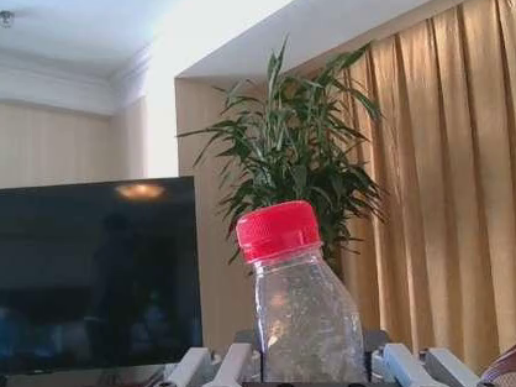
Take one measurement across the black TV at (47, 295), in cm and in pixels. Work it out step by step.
Real span ≈ 90.6 cm
Edges: (40, 187), (53, 371)
Span in pixels = √((53 - 40)² + (371 - 187)²) = 184 px
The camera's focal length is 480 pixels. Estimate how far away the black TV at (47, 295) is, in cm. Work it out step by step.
Distance from the camera = focal length · real span / span in pixels = 480 · 90.6 / 184 = 236.3 cm
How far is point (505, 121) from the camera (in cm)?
220.0
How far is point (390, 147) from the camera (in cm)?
264.9
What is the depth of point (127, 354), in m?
2.384
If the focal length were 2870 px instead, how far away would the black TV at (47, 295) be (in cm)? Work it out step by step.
Distance from the camera = focal length · real span / span in pixels = 2870 · 90.6 / 184 = 1413.2 cm
